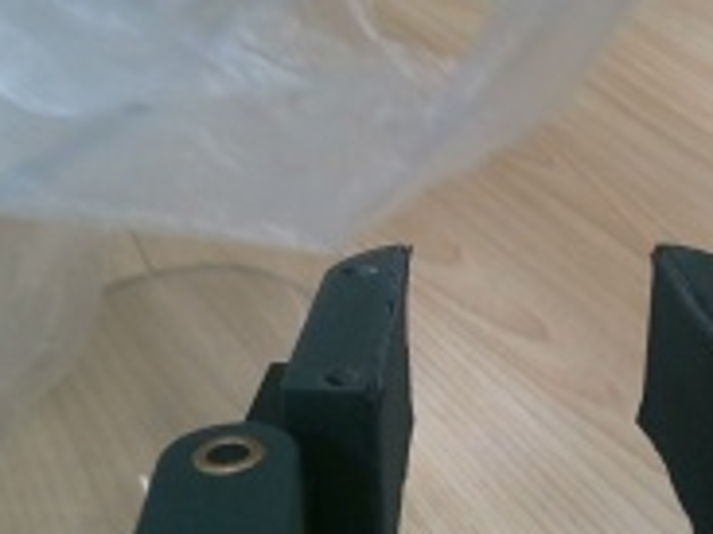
1. Tell me how far into the scene pixel (x=305, y=274) sits, measured from the camera. Report lengths in cm. Round it. Just the number.
33
2. how about pixel (x=305, y=305), is it farther than 20 centimeters from the camera
Yes
3. Who is nearer to the camera, pixel (x=99, y=469) or pixel (x=598, y=95)?
pixel (x=99, y=469)
4. Kindly provide the distance between pixel (x=305, y=305) and pixel (x=496, y=278). Report lengths in cm. Round it. Just the number.
7
